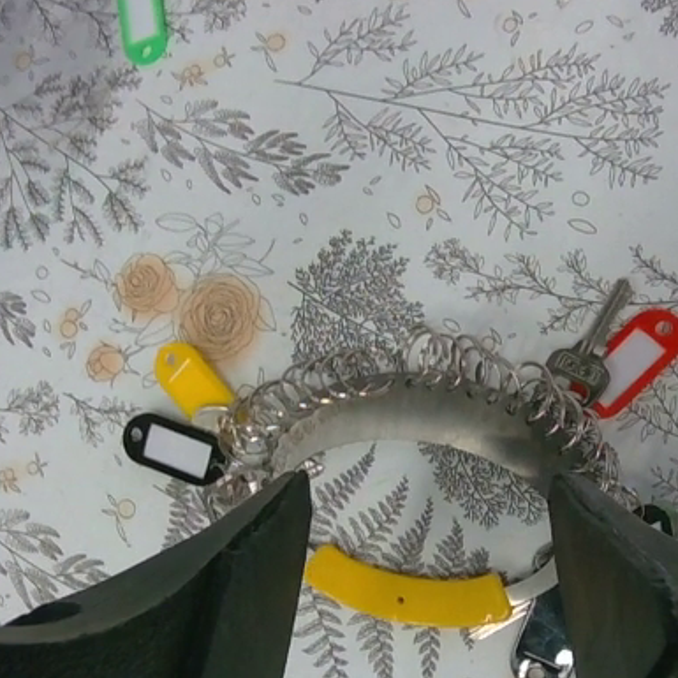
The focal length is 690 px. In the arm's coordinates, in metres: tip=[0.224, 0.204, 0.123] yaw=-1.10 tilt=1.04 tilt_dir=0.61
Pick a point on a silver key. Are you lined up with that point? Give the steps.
Silver key: pixel (578, 365)
Spot straight below the gripper: (504, 494)
Gap right in the picture ≈ 0.029 m
Gap up in the picture ≈ 0.048 m
Picture right, in the arm's axes = (cos(yaw), sin(yaw)) = (cos(-1.10), sin(-1.10)) = (0.454, -0.891)
Picture up, in the arm's axes = (-sin(yaw), cos(yaw)) = (0.891, 0.454)
Move = gap right × picture right + gap up × picture up = 0.029 × (0.454, -0.891) + 0.048 × (0.891, 0.454) = (0.056, -0.004) m
Goal = tip + move = (0.224, 0.204) + (0.056, -0.004) = (0.280, 0.200) m
Distance to move = √(0.056² + (-0.004)²) = 0.056 m
Lined up (within 0.02 m)? 0.056 ≥ 0.02, so no
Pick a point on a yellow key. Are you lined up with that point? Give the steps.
Yellow key: pixel (187, 375)
Spot straight below the gripper: (504, 494)
Gap right in the picture ≈ -0.131 m
Gap up in the picture ≈ 0.050 m
Picture right, in the arm's axes = (cos(yaw), sin(yaw)) = (cos(-1.10), sin(-1.10)) = (0.454, -0.891)
Picture up, in the arm's axes = (-sin(yaw), cos(yaw)) = (0.891, 0.454)
Move = gap right × picture right + gap up × picture up = -0.131 × (0.454, -0.891) + 0.050 × (0.891, 0.454) = (-0.015, 0.139) m
Goal = tip + move = (0.224, 0.204) + (-0.015, 0.139) = (0.209, 0.343) m
Distance to move = √((-0.015)² + 0.139²) = 0.140 m
Lined up (within 0.02 m)? 0.140 ≥ 0.02, so no
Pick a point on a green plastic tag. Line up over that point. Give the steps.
Green plastic tag: pixel (143, 9)
Spot straight below the gripper: (504, 494)
Gap right in the picture ≈ -0.163 m
Gap up in the picture ≈ 0.226 m
Picture right, in the arm's axes = (cos(yaw), sin(yaw)) = (cos(-1.10), sin(-1.10)) = (0.454, -0.891)
Picture up, in the arm's axes = (-sin(yaw), cos(yaw)) = (0.891, 0.454)
Move = gap right × picture right + gap up × picture up = -0.163 × (0.454, -0.891) + 0.226 × (0.891, 0.454) = (0.127, 0.248) m
Goal = tip + move = (0.224, 0.204) + (0.127, 0.248) = (0.351, 0.452) m
Distance to move = √(0.127² + 0.248²) = 0.279 m
Lined up before moving (within 0.02 m)? 0.279 ≥ 0.02, so no
